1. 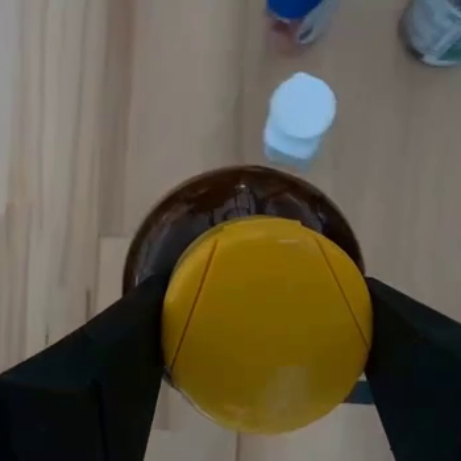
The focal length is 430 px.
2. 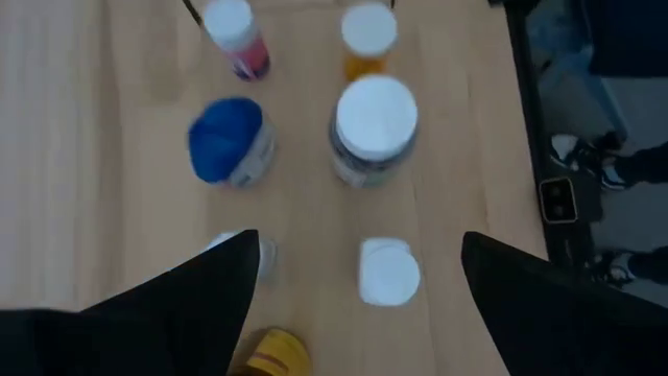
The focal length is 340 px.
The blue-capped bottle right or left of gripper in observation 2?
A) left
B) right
A
